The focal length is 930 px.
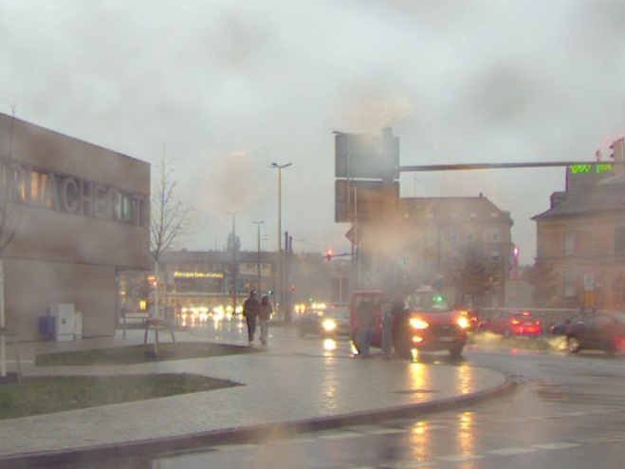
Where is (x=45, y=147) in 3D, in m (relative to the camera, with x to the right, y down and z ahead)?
(-9.77, -3.10, 33.34)

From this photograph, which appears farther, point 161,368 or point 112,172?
point 112,172

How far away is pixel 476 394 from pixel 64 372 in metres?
8.37

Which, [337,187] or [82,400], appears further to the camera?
[337,187]

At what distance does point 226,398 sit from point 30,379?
20.3 feet

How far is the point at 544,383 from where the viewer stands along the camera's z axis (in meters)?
62.8

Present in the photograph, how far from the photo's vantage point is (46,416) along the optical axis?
10.7 metres

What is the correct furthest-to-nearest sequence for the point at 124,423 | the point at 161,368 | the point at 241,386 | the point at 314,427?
the point at 161,368
the point at 241,386
the point at 314,427
the point at 124,423

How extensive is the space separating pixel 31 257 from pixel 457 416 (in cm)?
2368

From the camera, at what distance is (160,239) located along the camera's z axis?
26.0m

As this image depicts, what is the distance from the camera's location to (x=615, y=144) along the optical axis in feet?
101

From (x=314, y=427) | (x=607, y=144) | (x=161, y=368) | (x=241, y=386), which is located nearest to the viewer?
(x=314, y=427)

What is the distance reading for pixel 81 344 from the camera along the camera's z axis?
91.5 ft

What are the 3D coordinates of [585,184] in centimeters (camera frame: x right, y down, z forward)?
(1662, -290, 6282)

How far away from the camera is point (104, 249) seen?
38095mm

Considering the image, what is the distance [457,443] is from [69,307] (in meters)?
26.7

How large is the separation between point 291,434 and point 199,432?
101cm

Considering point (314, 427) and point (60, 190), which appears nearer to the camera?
point (314, 427)

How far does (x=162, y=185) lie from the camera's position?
2567 cm

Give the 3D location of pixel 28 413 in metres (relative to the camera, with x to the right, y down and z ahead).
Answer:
(-3.43, 2.08, 10.88)

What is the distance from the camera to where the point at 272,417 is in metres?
10.9

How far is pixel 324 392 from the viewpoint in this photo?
1395 cm

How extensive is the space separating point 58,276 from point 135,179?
26.9 feet
